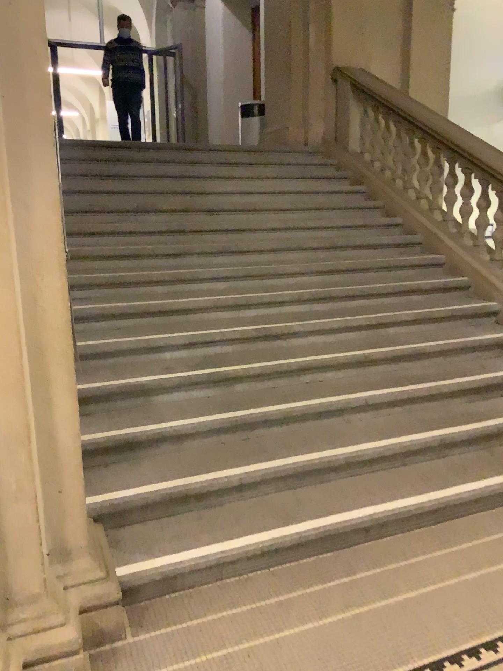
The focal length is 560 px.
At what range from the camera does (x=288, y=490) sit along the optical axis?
2.71m

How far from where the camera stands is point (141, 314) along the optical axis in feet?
11.9

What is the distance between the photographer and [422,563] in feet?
8.00

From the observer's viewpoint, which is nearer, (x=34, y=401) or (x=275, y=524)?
(x=34, y=401)

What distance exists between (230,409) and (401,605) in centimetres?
128

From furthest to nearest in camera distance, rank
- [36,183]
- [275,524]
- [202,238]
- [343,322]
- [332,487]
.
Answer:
[202,238] > [343,322] > [332,487] > [275,524] > [36,183]

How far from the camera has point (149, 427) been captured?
9.39 ft

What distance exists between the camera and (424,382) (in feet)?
11.4

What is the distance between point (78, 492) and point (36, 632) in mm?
448

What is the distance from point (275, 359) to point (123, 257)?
4.77ft

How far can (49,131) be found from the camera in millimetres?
1703

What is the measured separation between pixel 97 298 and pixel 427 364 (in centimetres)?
220

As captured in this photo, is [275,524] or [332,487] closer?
[275,524]

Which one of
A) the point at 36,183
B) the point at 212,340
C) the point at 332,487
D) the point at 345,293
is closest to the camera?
the point at 36,183

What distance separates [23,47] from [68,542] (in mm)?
1618

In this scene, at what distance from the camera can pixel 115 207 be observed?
4.55m

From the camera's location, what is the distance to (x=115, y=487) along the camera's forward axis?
251 centimetres

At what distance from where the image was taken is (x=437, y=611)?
214 cm

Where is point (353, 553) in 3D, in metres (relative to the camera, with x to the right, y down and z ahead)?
(0.47, 1.02, 2.52)

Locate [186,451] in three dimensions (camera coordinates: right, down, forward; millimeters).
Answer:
(-323, 614, 2787)

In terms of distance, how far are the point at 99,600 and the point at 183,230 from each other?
310 cm

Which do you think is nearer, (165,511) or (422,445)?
(165,511)

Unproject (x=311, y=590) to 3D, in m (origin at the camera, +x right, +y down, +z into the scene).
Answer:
(0.25, 1.07, 2.27)
